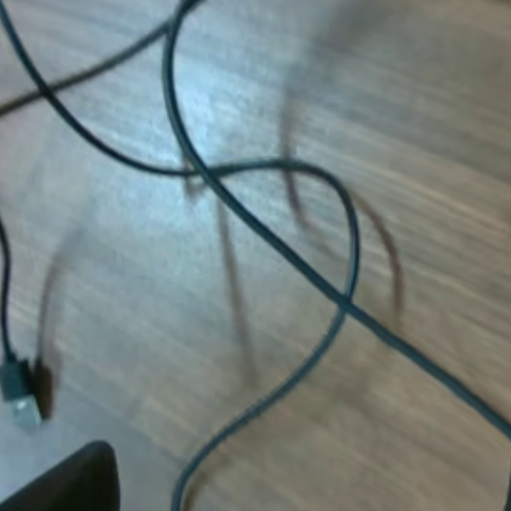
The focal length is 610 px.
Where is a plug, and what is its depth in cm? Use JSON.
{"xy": [14, 372], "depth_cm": 26.6}
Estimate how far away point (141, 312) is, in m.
0.261
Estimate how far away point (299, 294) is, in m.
0.244
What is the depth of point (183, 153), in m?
0.268
